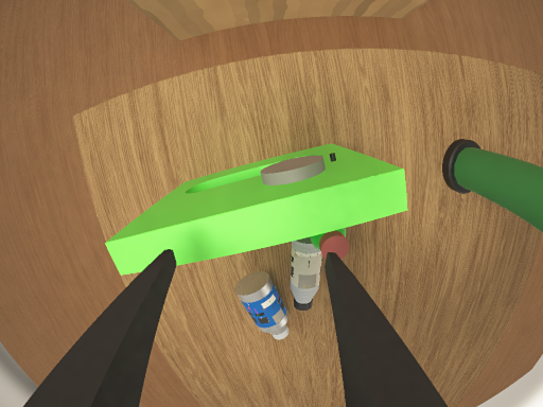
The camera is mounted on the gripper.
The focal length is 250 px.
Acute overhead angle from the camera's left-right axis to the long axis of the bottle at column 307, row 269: 90 deg
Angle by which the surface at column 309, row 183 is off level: 89 deg
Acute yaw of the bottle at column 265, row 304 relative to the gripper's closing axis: 67 deg
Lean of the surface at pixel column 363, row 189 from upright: 90 deg
